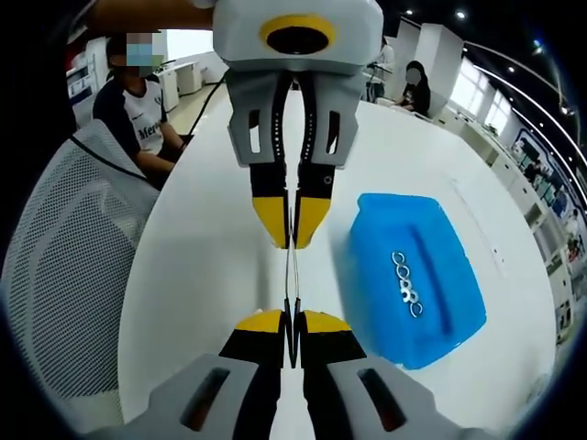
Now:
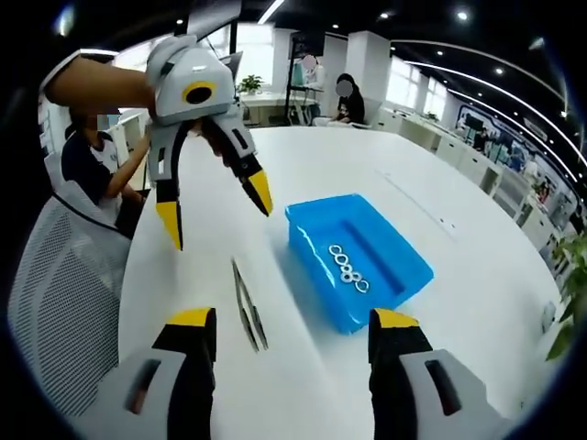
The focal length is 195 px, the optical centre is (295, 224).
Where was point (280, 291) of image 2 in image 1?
[330, 295]
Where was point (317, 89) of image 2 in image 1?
[387, 70]
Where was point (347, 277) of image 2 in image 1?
[404, 295]
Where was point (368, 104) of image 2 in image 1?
[434, 99]
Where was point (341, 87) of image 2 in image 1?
[411, 74]
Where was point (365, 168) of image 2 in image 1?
[434, 167]
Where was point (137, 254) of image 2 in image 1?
[163, 210]
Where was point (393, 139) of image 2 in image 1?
[459, 143]
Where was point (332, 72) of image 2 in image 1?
[401, 57]
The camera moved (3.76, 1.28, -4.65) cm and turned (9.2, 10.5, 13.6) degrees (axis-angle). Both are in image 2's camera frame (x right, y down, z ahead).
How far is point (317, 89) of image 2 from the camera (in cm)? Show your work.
Match in image 1: (387, 70)
Lens distortion: too large to triangulate
Depth ≈ 169.8 cm
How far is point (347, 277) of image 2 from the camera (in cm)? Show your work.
Match in image 1: (404, 295)
Lens distortion: too large to triangulate
Depth ≈ 23.0 cm
